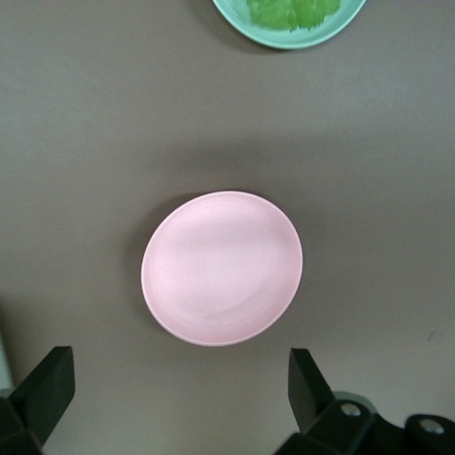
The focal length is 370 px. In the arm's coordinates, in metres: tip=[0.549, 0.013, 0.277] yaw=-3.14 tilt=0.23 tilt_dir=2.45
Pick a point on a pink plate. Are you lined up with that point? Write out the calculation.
Pink plate: at (223, 261)
Spot straight below the gripper: (153, 233)
Error right in the picture ≈ 0.086 m
Error up in the picture ≈ -0.045 m
Picture right, in the arm's axes = (cos(yaw), sin(yaw)) = (cos(-3.14), sin(-3.14)) = (-1.000, -0.002)
Picture up, in the arm's axes = (-sin(yaw), cos(yaw)) = (0.002, -1.000)
Move = error right × picture right + error up × picture up = 0.086 × (-1.000, -0.002) + (-0.045) × (0.002, -1.000) = (-0.086, 0.045) m
New position = tip + move = (0.549, 0.013) + (-0.086, 0.045) = (0.463, 0.058) m
Distance to move = √((-0.086)² + 0.045²) = 0.097 m
Lined up (within 0.02 m)? 0.097 ≥ 0.02, so no
